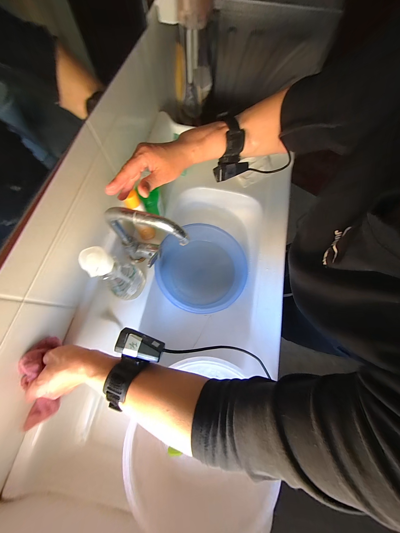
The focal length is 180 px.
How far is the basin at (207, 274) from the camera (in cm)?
57.1
